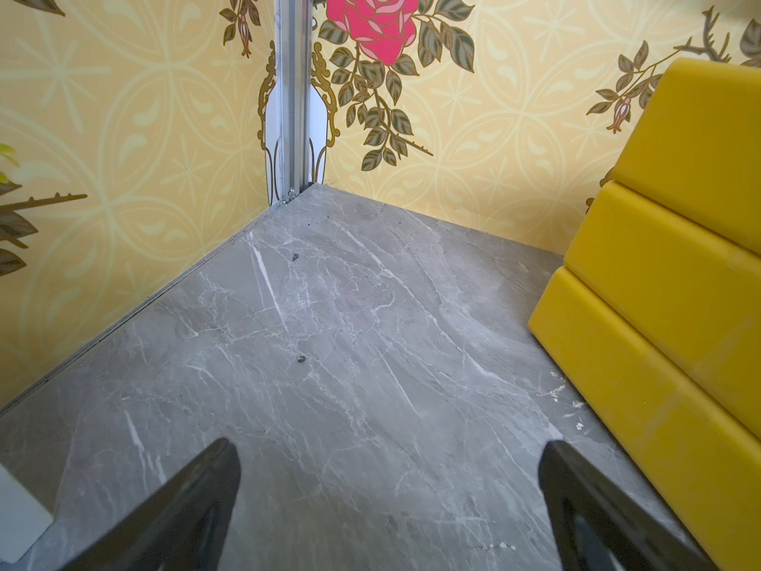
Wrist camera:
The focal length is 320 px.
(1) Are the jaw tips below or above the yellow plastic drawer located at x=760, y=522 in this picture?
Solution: Above.
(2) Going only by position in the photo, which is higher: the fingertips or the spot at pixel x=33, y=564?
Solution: The fingertips.
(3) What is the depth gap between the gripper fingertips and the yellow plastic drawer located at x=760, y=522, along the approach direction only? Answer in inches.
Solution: 1.5in.
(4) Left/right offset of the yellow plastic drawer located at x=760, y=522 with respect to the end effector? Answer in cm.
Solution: 20.8cm right.
